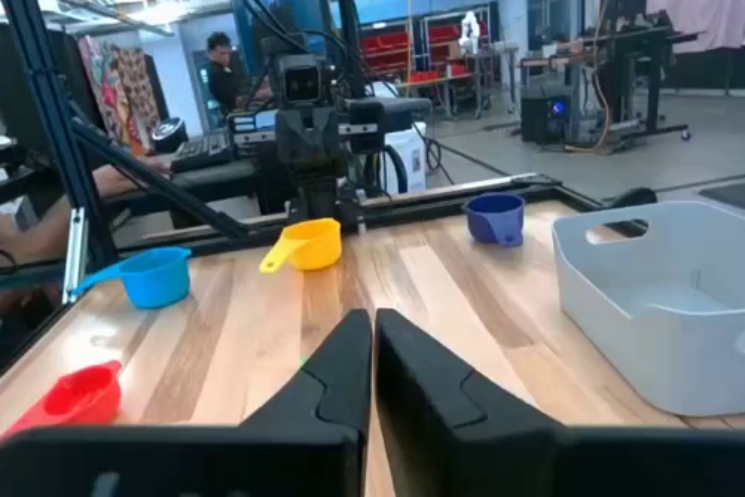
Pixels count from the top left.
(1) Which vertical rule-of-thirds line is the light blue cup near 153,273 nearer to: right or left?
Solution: Left.
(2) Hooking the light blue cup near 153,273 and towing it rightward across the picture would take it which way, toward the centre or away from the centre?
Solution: Toward the centre.
